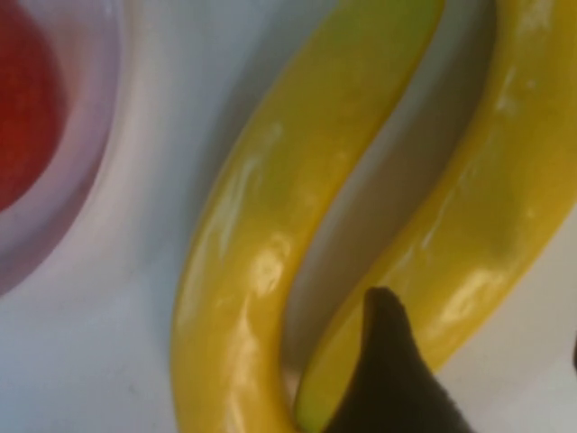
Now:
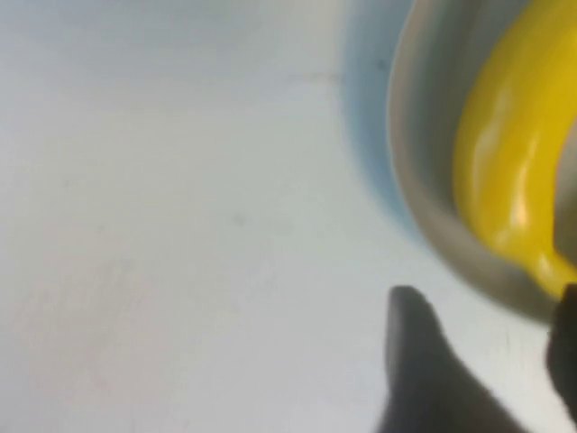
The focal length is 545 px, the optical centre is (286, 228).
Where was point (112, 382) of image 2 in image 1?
out of view
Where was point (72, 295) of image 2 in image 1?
out of view
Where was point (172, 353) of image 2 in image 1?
out of view
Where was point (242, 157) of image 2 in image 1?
out of view
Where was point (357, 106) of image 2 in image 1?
out of view
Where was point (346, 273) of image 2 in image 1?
out of view
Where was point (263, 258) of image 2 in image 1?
out of view
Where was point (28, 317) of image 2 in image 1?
out of view
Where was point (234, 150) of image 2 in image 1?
out of view
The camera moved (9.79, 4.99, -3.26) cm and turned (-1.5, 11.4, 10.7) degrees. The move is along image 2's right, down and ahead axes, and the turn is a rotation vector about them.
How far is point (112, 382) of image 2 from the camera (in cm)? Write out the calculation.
Same point in image 1: out of view, so can't triangulate
Depth ≈ 26.2 cm
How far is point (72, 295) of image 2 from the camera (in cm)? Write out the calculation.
Same point in image 1: out of view, so can't triangulate
Depth ≈ 25.4 cm
